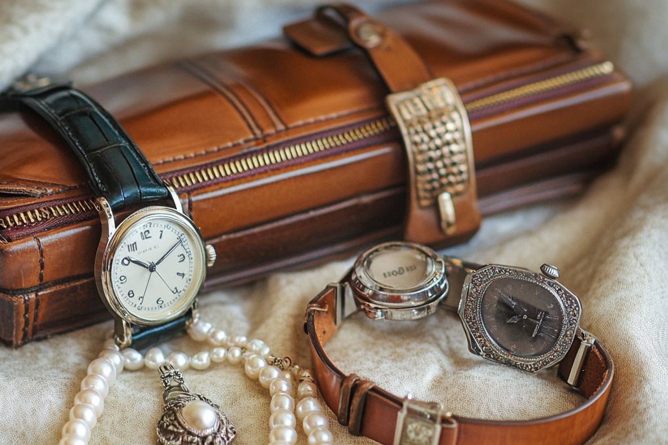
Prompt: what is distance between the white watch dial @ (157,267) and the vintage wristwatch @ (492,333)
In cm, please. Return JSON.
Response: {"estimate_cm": 10.7}

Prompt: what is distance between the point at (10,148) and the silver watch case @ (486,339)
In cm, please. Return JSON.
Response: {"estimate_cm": 16.1}

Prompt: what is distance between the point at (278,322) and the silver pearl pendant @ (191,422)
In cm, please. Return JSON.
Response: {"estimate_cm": 6.0}

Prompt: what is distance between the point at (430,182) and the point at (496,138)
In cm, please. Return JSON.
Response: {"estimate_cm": 3.1}

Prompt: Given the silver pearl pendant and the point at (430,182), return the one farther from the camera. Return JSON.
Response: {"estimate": "point at (430,182)"}

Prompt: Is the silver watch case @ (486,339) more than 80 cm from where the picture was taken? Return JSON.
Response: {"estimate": false}

